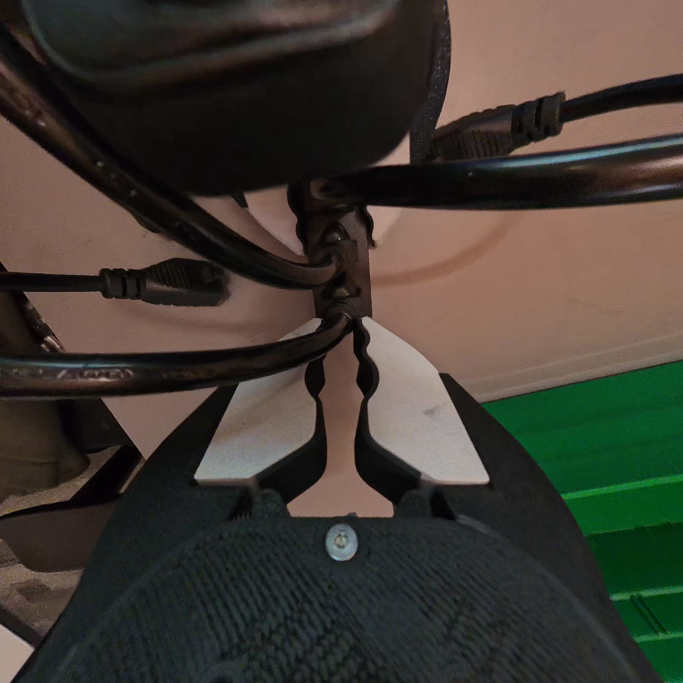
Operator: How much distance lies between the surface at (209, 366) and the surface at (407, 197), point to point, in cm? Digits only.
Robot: 6
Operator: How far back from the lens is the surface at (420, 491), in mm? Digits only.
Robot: 62
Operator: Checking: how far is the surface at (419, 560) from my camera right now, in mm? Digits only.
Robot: 48
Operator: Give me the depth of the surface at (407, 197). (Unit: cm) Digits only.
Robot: 7
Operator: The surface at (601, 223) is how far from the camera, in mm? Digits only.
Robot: 190
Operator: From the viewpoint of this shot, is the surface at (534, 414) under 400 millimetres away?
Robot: yes
